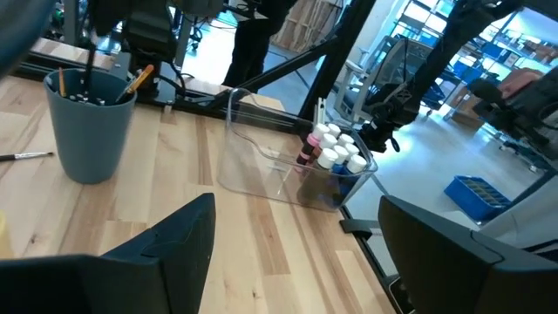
[request] Work out how far point (x=284, y=220) is from the camera's viewpoint. Give it in centimeters. Format: JSON
[reply] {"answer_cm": 44.0}
[request] What distance separates point (x=27, y=122) from the camera in centimeters? Format: JSON
[reply] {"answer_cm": 39.8}
[request] Point (x=437, y=221) is how far from point (x=350, y=221) in centimeters? Format: JSON
[reply] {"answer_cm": 42.8}
[request] camera distance: point (x=437, y=221) less than point (x=350, y=221)? Format: JSON
[reply] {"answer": true}
[request] i need the depth for point (x=343, y=51)
Give it in centimeters. Format: JSON
[reply] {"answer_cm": 58.6}
[request] How far does point (x=421, y=71) lie from the point of view of this shot in centimeters? Format: JSON
[reply] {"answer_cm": 68.5}
[request] How far does point (x=483, y=208) lie from the point of view of this shot in centimeters? Format: JSON
[reply] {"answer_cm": 261.3}
[request] Tell me the distance between point (x=284, y=220) and point (x=27, y=122). Give it in centimeters. Format: JSON
[reply] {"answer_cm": 39.7}
